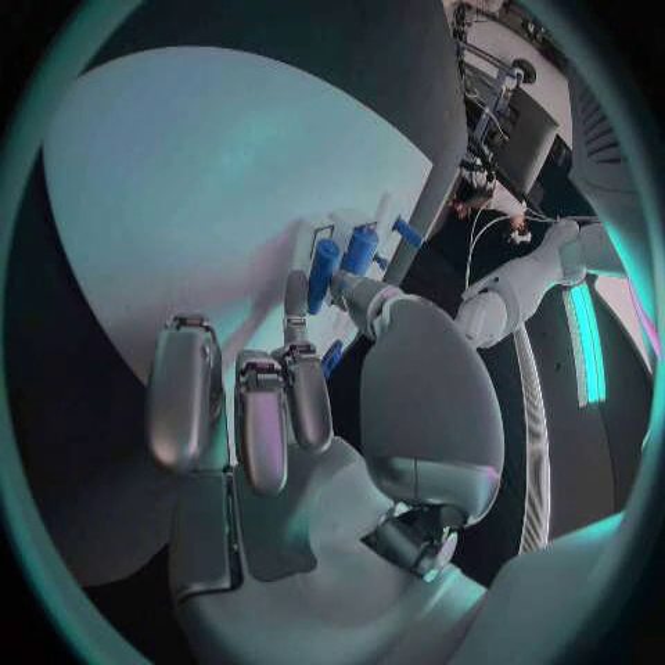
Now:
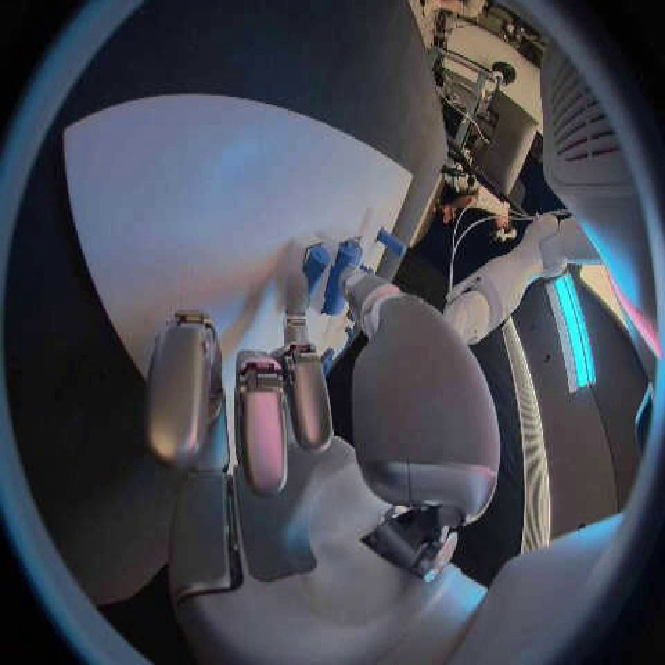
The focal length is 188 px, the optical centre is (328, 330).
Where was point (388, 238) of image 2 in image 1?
[405, 228]
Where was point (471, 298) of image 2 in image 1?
[488, 299]
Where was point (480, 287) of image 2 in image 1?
[497, 288]
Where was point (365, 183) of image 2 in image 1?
[383, 165]
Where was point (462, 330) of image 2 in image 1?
[477, 331]
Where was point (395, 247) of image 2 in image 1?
[412, 237]
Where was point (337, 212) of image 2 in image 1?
[352, 194]
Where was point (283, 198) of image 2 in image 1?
[291, 173]
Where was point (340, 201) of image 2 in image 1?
[355, 182]
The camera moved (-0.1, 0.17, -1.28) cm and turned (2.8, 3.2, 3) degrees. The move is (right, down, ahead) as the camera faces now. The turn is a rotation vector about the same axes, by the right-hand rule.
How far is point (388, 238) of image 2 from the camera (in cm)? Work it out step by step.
In image 1: (405, 228)
Lens distortion: too large to triangulate
Estimated depth ≈ 24.4 cm
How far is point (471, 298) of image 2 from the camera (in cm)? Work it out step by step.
In image 1: (488, 299)
Lens distortion: too large to triangulate
Estimated depth ≈ 31.3 cm
